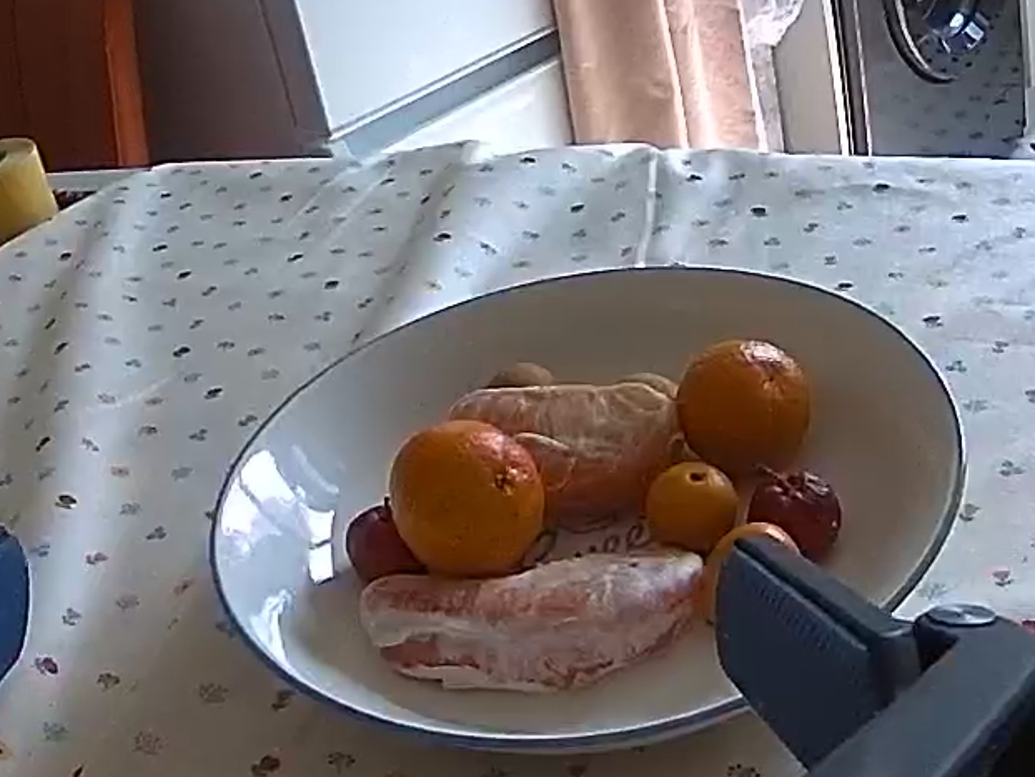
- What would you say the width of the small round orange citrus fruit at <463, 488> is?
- 42 millimetres
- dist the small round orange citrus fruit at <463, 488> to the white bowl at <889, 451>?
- 117 millimetres
